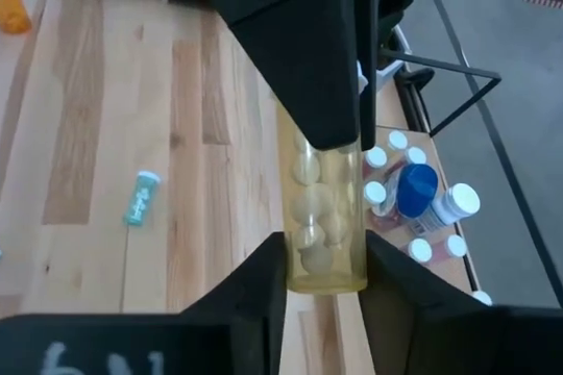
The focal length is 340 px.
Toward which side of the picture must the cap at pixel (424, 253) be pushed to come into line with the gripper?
left
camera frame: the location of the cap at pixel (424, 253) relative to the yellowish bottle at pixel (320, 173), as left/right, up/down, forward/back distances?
14.5 cm right, 7.7 cm down, 27.8 cm forward
